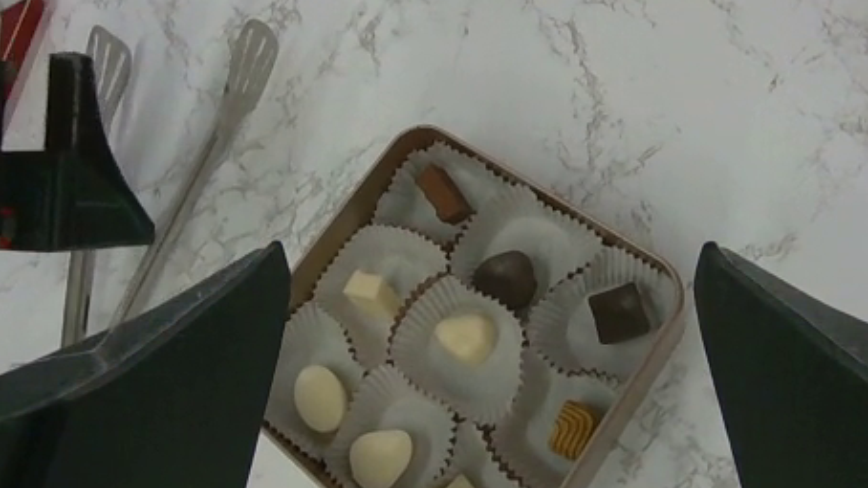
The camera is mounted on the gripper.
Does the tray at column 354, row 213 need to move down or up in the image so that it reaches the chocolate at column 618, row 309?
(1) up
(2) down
(2) down
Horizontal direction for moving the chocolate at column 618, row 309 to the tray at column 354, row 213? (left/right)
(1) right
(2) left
(2) left
